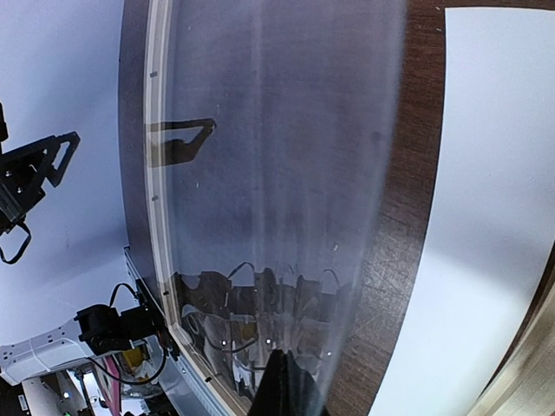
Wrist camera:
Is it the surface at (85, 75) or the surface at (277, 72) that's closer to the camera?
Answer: the surface at (277, 72)
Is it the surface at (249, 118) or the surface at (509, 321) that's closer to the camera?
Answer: the surface at (509, 321)
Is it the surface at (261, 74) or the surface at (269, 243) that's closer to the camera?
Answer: the surface at (261, 74)
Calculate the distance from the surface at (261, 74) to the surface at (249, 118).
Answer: about 0.029 m
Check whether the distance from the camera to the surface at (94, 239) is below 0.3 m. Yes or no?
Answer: no
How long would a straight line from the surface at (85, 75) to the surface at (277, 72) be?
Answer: about 0.534 m
